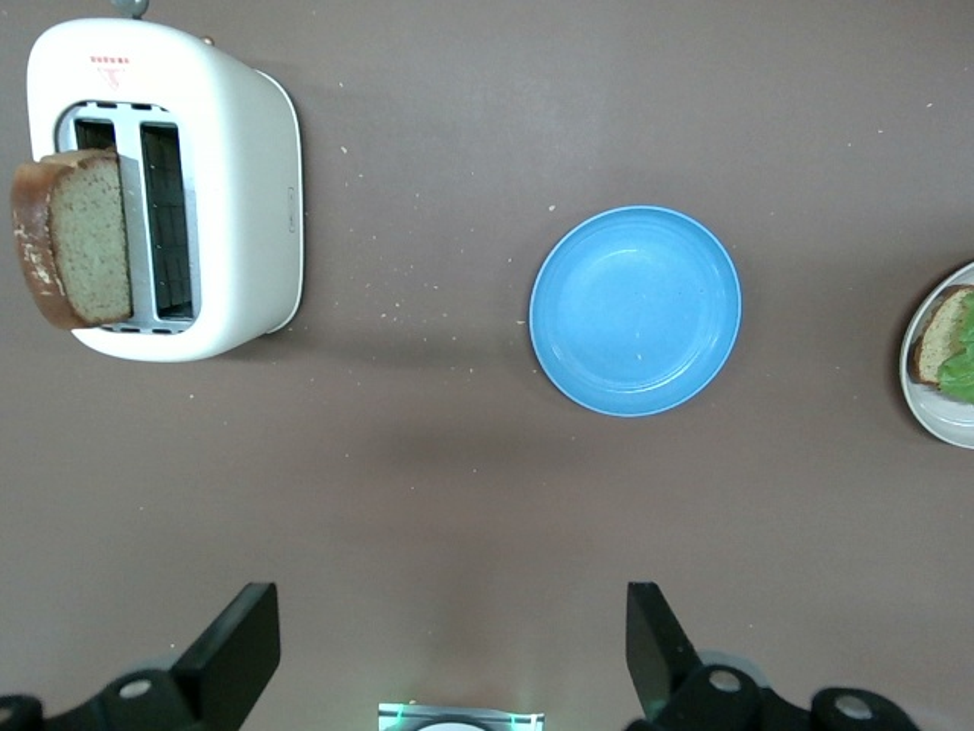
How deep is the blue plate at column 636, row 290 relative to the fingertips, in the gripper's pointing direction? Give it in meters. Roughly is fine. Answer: 0.41 metres
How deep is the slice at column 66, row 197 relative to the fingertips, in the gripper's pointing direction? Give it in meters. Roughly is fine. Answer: 0.19 metres
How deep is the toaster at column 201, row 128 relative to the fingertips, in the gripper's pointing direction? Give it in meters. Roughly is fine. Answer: 0.23 metres
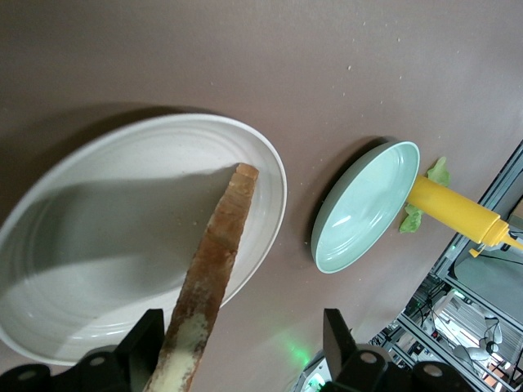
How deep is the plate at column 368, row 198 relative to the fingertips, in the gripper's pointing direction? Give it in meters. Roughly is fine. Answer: 0.28 metres
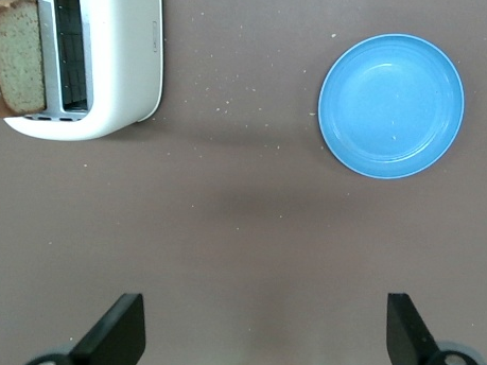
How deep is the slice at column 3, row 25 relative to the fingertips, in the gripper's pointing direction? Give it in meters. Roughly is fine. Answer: 0.20 metres
